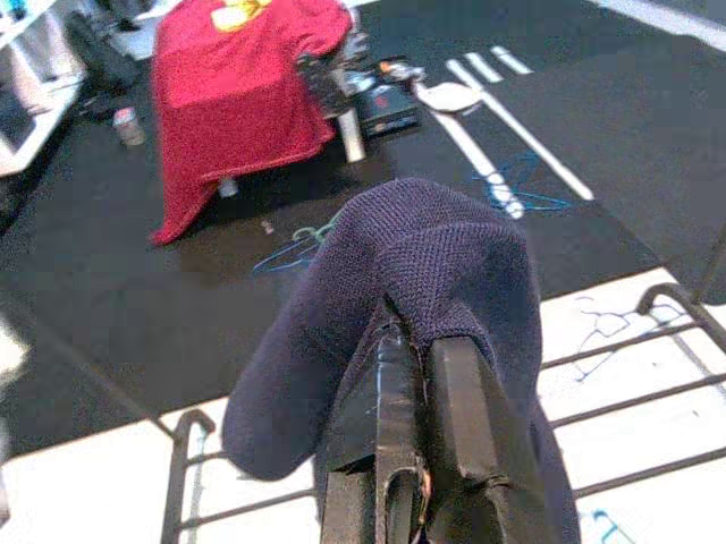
How far back from the lens is the spot at pixel (456, 417), in millimeters?
=> Looks like 65 mm.
How far back from the lens is the spot at pixel (356, 271), in millimeters?
=> Looks like 112 mm.
How far back from the lens is the spot at pixel (453, 313), in millimeters?
=> Looks like 85 mm.
How far back from the lens is the spot at pixel (180, 39), in millimeters?
=> Looks like 1217 mm.
How far back from the lens is the spot at pixel (631, 252), in millimeters?
=> Looks like 1069 mm.
How far back from the lens is the spot at pixel (298, 60), in millimeters?
=> Looks like 1039 mm.
I want to know how far the spot at pixel (90, 474) is from the camera. (Unit: millimeters)
=> That's 905 mm.
Report the point-to-point distance between the spot at pixel (631, 252) and the spot at pixel (180, 39). (Unit: millimeters)
=> About 1236 mm apart.
